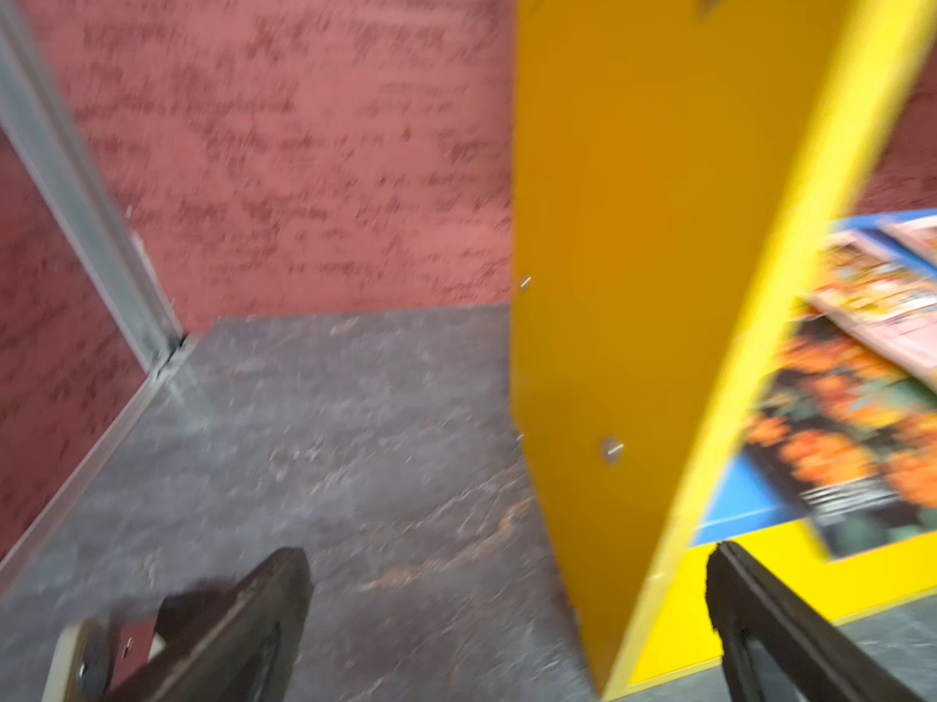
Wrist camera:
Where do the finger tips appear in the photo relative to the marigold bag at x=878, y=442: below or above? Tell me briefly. In the photo, the finger tips are below the marigold bag at x=878, y=442.
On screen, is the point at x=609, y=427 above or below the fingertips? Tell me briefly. In the image, the point at x=609, y=427 is above the fingertips.
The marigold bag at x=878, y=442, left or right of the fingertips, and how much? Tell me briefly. 139mm right or so.
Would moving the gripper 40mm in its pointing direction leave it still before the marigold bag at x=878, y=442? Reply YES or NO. YES.
